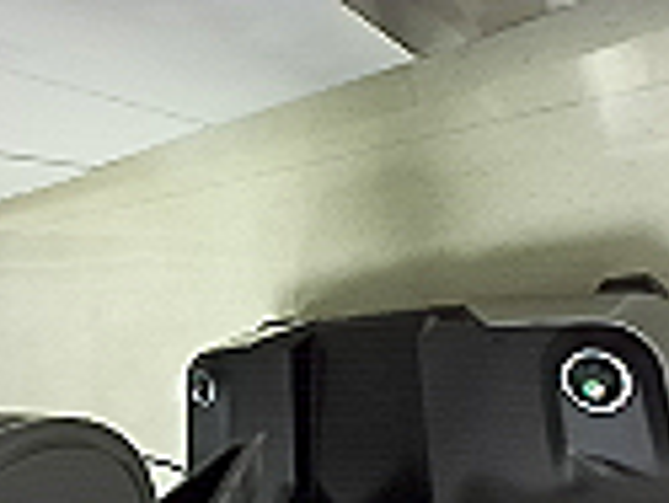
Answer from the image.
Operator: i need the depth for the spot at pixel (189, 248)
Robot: 47.7 in
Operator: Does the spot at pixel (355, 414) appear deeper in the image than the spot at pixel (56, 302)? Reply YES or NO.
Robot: NO
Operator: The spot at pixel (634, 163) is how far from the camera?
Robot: 25.8 in
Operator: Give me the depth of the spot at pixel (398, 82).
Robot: 34.0 in
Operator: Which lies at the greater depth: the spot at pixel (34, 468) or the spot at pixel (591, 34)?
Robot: the spot at pixel (591, 34)
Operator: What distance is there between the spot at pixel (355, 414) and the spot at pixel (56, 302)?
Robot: 55.2 in
